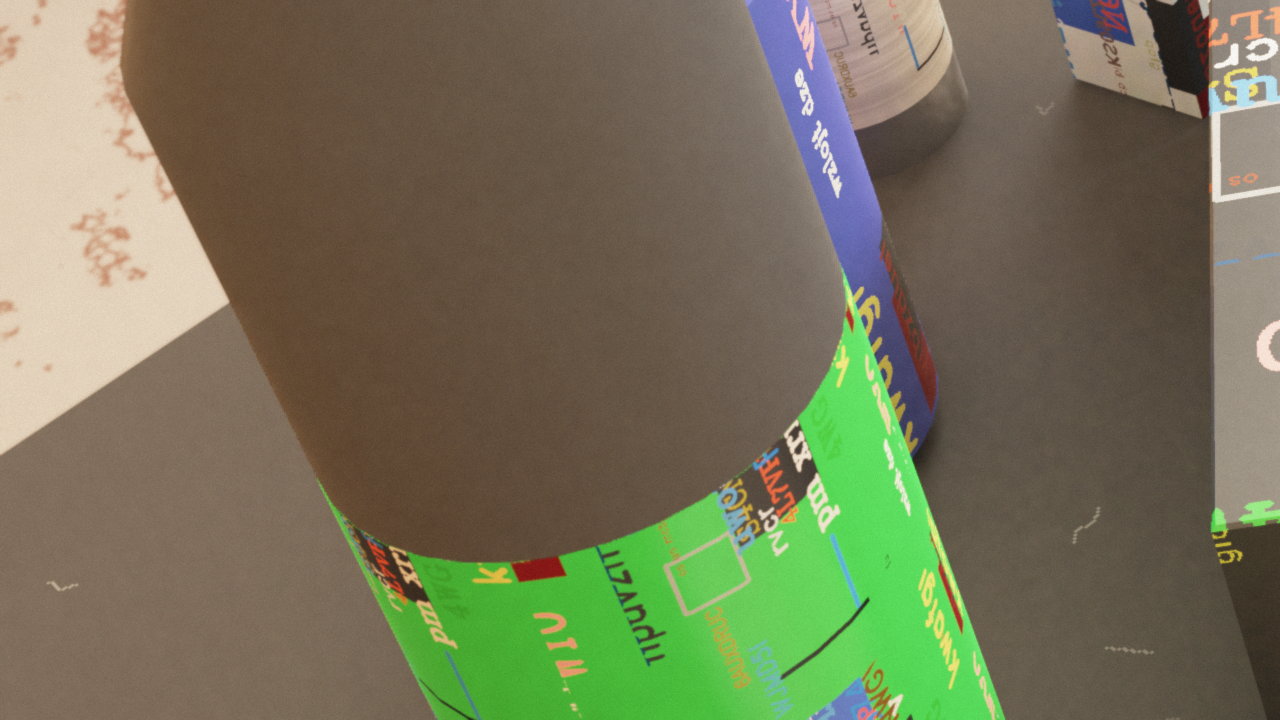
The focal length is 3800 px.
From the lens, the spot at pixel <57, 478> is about 870 mm away.
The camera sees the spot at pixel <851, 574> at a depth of 585 mm.
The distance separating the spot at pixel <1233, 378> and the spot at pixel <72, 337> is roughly 1510 mm.
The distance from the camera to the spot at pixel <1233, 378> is 662 mm.
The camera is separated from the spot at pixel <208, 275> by 2117 mm.
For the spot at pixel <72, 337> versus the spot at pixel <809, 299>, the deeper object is the spot at pixel <72, 337>.
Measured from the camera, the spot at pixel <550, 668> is 576 mm away.
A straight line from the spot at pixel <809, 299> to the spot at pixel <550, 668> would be 69 mm long.
